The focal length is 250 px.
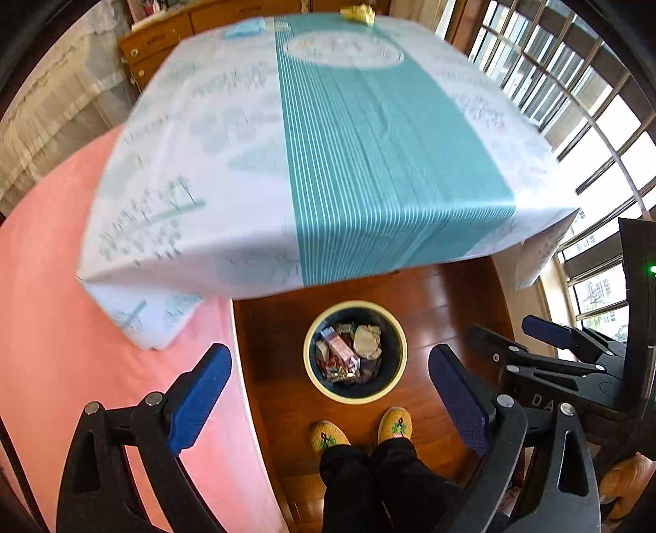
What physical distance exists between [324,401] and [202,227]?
726 mm

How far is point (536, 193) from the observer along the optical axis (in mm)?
218

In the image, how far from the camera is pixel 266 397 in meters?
0.75

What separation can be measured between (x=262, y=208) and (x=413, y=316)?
2.511 feet

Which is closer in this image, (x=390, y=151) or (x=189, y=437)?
(x=189, y=437)

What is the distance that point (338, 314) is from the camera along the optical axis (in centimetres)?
66.7

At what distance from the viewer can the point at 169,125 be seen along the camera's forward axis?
22.6 centimetres

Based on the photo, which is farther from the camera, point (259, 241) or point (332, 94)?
point (332, 94)

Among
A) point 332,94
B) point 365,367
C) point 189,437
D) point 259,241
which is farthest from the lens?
point 365,367

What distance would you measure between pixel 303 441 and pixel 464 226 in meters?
0.80

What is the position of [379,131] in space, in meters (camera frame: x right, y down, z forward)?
(0.054, -0.149, 0.224)

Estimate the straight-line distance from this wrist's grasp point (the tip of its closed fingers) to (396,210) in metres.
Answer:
0.12

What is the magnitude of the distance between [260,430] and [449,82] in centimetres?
85.1

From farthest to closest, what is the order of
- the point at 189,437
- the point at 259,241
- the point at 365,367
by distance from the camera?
1. the point at 365,367
2. the point at 259,241
3. the point at 189,437

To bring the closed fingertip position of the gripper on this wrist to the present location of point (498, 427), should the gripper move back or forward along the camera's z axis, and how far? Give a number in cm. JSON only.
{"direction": "back", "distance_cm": 7.6}

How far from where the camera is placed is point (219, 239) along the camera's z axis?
184 millimetres

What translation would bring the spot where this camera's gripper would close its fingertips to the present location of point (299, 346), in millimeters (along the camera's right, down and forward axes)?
(-90, 191, 670)

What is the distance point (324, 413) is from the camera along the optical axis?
73.9 cm

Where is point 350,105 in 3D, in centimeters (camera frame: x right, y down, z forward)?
(2.6, -19.3, 23.6)

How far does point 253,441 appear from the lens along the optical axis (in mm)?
416

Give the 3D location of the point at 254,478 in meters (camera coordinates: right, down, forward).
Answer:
(-0.137, 0.382, 0.351)

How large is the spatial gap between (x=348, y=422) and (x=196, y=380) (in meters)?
0.80

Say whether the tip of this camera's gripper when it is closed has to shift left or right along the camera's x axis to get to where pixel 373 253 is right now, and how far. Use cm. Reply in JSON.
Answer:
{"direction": "right", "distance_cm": 4.8}

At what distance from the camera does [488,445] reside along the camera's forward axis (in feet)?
0.17

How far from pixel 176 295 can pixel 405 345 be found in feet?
1.64

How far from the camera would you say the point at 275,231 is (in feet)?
0.62

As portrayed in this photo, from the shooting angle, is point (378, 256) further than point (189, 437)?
Yes
